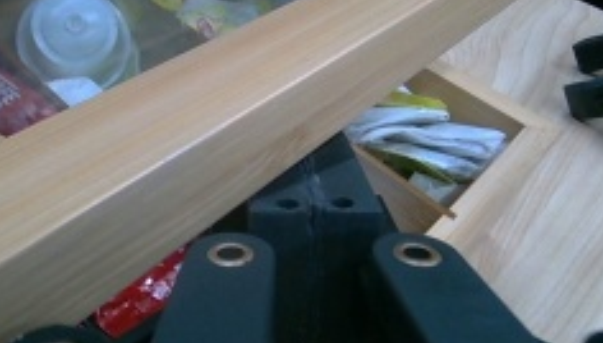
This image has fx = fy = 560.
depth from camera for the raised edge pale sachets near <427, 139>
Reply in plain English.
The distance between the lens and the raised edge pale sachets near <427, 139> is 22.0 cm.
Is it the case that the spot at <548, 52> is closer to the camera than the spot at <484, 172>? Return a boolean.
false
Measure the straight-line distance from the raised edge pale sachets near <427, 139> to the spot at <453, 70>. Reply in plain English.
The vector from the raised edge pale sachets near <427, 139> to the spot at <453, 70> has a length of 5.3 cm.
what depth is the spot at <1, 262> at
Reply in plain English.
Judging by eye, the spot at <1, 262> is 5.8 cm from the camera.
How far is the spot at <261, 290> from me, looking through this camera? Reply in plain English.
Measured from the camera, the spot at <261, 290> is 6.5 cm away.
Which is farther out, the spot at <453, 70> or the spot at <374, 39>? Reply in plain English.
Between the spot at <453, 70> and the spot at <374, 39>, the one lying at greater depth is the spot at <453, 70>.
